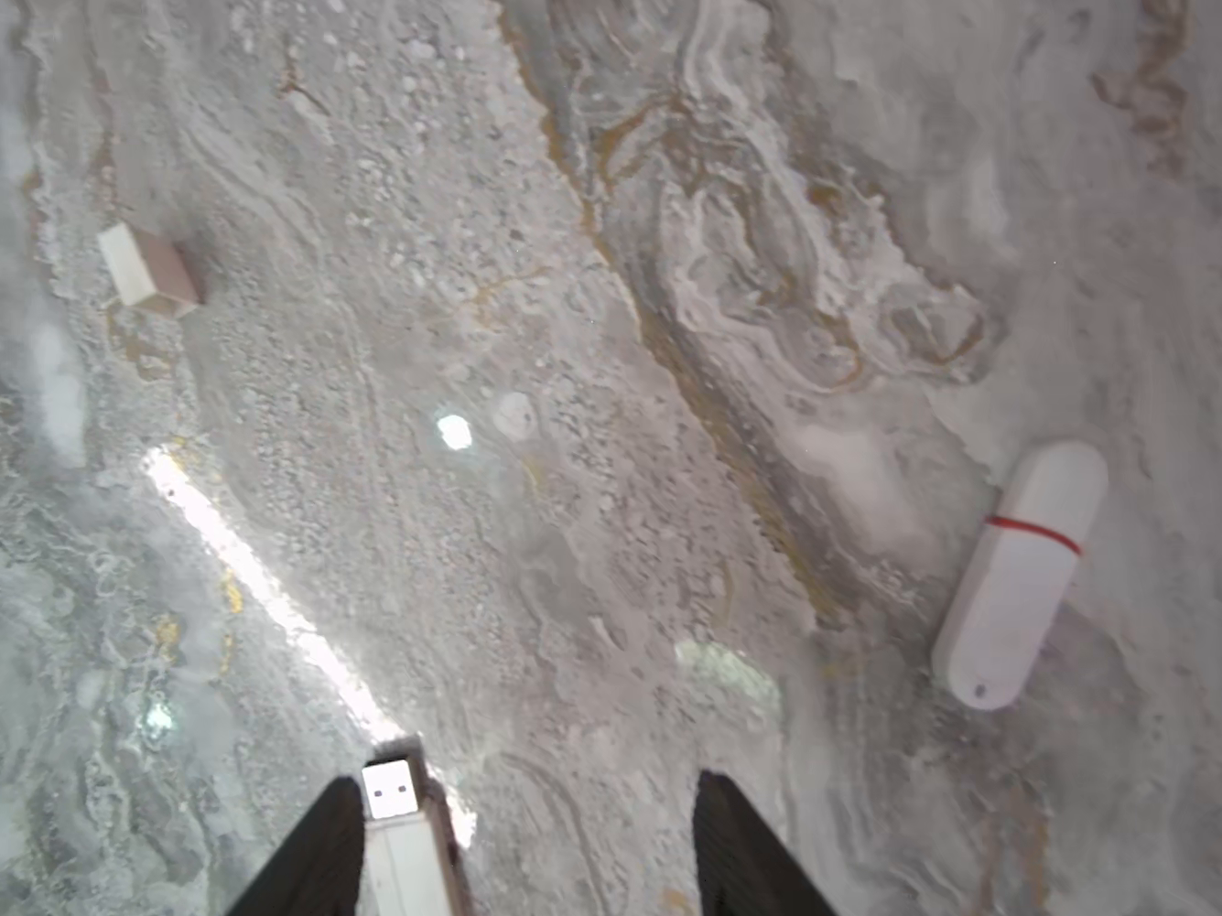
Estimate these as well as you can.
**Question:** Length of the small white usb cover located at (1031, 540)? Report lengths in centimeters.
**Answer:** Roughly 5.9 centimetres.

